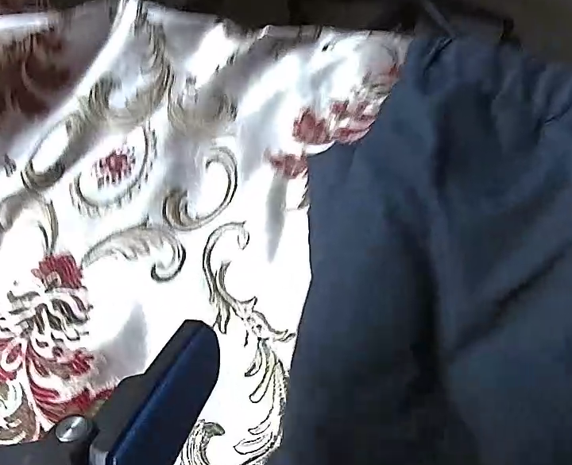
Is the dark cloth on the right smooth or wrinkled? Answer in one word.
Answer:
Wrinkled
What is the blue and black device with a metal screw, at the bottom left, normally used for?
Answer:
Gripping and picking things up
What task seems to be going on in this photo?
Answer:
The gripper seems to be getting ready to handle the dark blue cloth.
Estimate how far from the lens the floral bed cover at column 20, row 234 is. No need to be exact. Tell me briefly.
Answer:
Its depth is about 32 centimetres.
